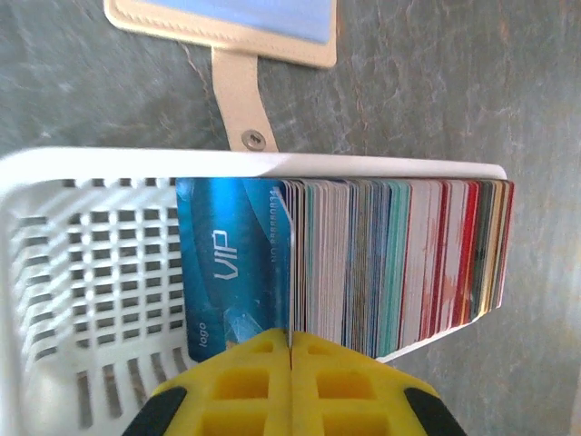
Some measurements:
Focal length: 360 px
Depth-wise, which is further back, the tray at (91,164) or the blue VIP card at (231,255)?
the blue VIP card
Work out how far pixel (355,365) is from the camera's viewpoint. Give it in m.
approximately 0.072m
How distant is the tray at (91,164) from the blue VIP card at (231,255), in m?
approximately 0.056m
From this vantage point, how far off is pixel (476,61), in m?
approximately 0.259m
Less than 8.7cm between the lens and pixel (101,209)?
nope
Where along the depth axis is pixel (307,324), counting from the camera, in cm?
approximately 13.9cm
